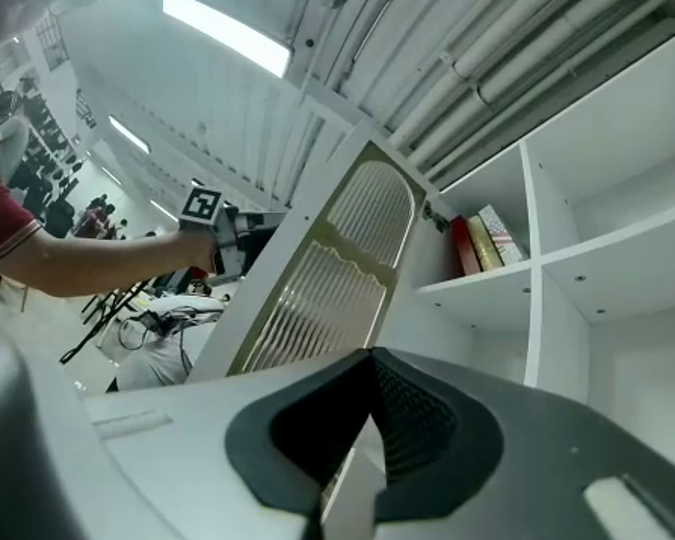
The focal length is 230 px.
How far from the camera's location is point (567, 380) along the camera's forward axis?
0.195m

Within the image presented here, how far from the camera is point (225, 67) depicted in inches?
58.29

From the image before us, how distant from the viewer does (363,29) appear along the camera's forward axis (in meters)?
0.898

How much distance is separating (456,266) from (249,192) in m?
3.082

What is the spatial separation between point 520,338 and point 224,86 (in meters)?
2.708

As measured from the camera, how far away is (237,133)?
219.0 centimetres

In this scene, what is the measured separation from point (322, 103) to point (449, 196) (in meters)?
1.229

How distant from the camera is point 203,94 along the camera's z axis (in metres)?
1.858

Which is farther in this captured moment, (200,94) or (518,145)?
(200,94)

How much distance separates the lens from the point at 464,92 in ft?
2.524

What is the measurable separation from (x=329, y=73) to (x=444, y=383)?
180.8 cm

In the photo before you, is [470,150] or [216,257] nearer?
[216,257]

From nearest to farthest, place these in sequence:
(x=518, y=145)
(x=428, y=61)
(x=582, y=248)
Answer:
1. (x=582, y=248)
2. (x=518, y=145)
3. (x=428, y=61)

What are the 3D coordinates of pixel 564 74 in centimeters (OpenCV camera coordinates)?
(85.2, -74.5, 41.5)

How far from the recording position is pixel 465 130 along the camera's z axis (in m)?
0.887

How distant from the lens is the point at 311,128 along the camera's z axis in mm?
1754

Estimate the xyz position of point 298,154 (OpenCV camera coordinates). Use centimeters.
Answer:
(-42.0, -113.5, 211.0)

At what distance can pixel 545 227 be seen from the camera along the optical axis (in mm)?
256

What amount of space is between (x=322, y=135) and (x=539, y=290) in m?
2.008

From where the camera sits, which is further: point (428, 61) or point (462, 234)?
point (428, 61)

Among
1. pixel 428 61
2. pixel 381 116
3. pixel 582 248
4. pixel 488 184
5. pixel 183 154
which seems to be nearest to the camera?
pixel 582 248

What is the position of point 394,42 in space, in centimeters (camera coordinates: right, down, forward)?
(28.0, -130.3, 90.8)

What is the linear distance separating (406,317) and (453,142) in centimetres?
104.2
